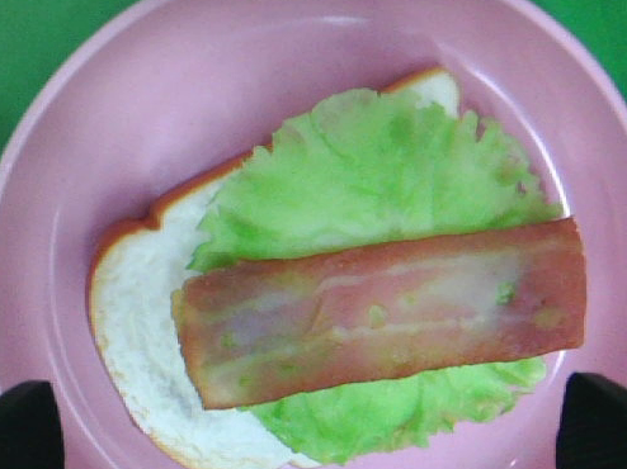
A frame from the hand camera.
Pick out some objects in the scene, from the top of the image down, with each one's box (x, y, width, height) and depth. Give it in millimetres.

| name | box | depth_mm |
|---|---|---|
| green lettuce leaf | [190, 89, 370, 375] | 183 |
| bacon slice | [173, 218, 413, 190] | 186 |

